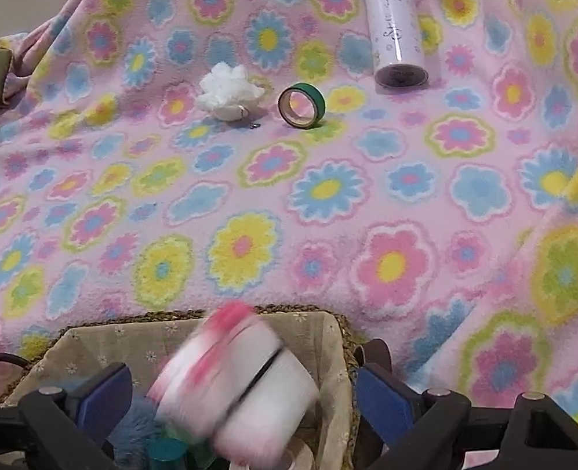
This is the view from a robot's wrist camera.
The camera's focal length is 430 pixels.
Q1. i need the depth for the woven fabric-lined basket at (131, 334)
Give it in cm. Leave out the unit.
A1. 31

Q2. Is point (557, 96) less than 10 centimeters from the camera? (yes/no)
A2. no

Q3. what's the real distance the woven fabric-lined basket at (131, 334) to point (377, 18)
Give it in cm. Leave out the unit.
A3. 42

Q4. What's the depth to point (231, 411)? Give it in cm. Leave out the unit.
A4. 21

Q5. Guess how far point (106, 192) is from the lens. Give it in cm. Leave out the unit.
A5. 44

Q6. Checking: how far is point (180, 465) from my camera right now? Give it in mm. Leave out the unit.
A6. 213

